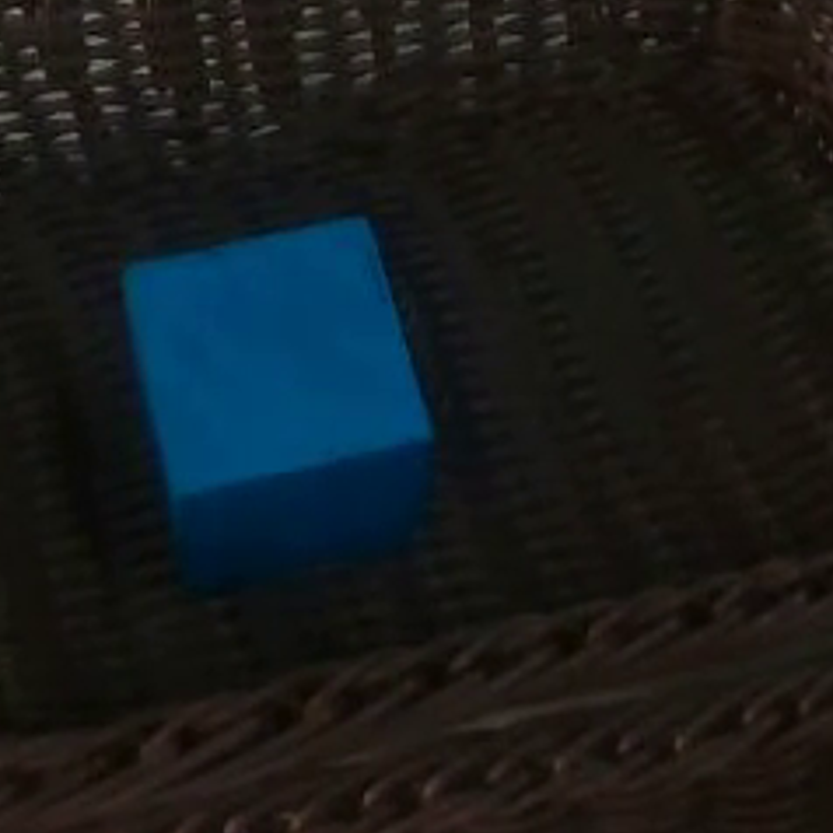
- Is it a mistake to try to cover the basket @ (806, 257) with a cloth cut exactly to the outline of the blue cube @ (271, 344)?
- yes
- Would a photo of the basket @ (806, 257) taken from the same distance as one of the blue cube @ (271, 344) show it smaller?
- no
